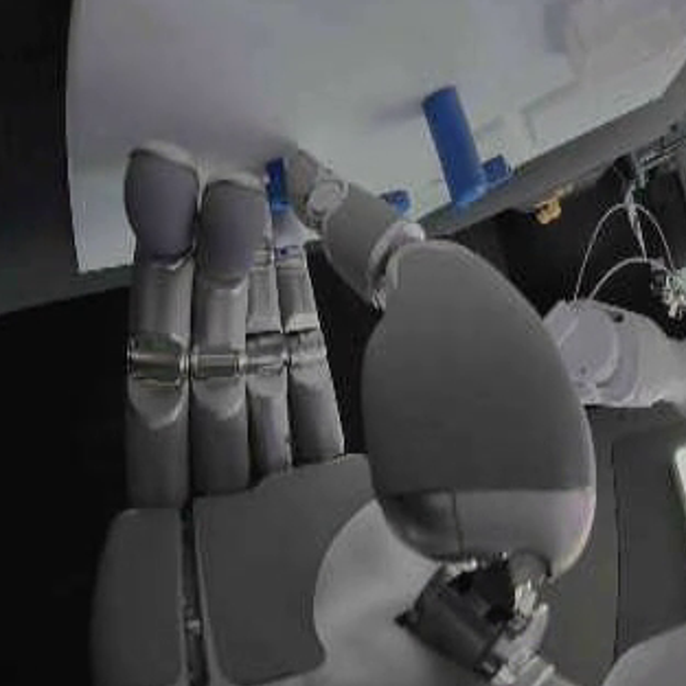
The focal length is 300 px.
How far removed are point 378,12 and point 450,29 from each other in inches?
1.28

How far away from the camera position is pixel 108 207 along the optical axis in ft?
0.337

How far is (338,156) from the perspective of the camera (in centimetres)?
14.7

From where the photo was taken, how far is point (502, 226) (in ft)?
8.708

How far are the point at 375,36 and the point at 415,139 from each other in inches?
3.56

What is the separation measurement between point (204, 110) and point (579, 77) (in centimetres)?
20.7

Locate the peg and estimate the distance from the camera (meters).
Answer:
(454, 126), 0.100 meters

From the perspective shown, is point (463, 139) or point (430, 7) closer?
point (430, 7)

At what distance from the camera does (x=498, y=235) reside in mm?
2625

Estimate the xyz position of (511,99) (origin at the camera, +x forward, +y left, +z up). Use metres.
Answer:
(0.132, -0.102, 0.112)

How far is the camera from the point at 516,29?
0.077 m

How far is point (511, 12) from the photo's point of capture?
0.225 ft

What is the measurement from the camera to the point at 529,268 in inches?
100.66

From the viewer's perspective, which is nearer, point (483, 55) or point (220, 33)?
point (220, 33)

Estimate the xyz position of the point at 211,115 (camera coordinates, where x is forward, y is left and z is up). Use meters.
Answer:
(0.083, 0.046, 0.062)

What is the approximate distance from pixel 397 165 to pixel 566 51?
0.122 metres

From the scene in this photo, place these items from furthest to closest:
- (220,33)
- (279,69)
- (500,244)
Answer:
(500,244) > (279,69) > (220,33)

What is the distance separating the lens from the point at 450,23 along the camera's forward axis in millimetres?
73
